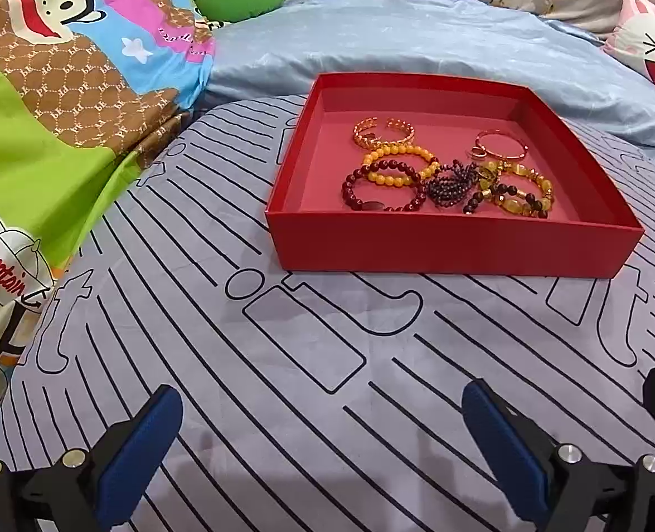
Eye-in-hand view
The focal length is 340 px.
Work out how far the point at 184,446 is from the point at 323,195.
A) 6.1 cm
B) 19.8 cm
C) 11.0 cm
B
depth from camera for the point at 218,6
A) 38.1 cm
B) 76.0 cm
B
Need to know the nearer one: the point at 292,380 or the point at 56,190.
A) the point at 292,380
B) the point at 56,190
A
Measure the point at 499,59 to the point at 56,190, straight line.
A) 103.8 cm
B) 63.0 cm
B
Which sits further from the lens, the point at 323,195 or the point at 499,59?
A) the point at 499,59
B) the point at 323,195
A
